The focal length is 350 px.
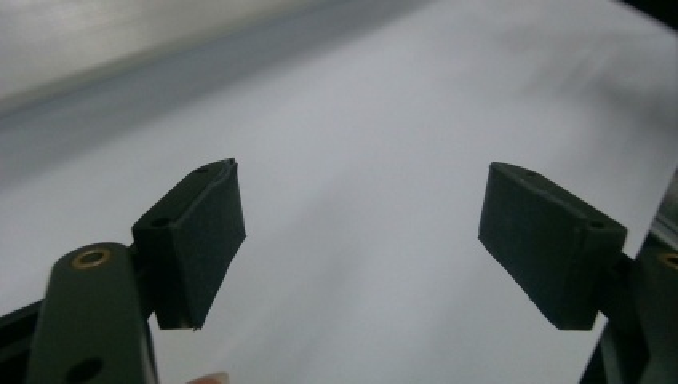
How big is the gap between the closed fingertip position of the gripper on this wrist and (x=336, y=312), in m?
0.09

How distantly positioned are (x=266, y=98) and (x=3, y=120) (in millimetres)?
141

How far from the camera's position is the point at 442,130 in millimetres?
248

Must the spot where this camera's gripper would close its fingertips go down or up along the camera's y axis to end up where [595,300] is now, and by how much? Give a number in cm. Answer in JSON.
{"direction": "down", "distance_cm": 2.8}

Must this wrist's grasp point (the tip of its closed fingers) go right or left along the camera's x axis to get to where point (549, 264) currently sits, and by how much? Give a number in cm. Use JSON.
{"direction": "right", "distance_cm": 4.5}

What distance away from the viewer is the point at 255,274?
169mm

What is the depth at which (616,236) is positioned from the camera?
0.07 meters

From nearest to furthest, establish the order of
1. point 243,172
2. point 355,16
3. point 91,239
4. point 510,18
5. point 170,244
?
point 170,244
point 91,239
point 243,172
point 355,16
point 510,18

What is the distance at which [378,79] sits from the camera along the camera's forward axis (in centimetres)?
26.4

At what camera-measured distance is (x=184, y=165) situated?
193 mm

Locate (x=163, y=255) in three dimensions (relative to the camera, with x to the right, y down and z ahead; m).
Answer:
(-0.037, 0.013, 0.072)

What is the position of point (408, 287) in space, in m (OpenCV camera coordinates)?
(0.036, 0.050, 0.181)

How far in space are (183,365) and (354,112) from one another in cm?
17.7

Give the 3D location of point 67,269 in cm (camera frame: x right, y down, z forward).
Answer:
(-5.2, 1.5, 6.6)

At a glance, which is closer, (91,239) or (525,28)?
(91,239)

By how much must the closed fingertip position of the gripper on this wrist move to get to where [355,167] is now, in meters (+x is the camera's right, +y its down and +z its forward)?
(0.006, -0.011, 0.108)

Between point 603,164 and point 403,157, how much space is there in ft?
0.54

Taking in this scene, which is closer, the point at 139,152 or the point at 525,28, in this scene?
the point at 139,152

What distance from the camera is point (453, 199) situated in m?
0.22

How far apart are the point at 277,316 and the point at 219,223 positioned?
85mm

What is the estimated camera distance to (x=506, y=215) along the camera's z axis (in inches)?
3.78

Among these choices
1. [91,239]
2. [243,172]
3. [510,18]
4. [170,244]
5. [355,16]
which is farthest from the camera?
[510,18]

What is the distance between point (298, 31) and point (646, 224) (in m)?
0.29

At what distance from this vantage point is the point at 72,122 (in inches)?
7.59

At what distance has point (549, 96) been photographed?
297 mm

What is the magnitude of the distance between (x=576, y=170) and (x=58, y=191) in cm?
32.7

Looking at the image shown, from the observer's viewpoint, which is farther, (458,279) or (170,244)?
(458,279)
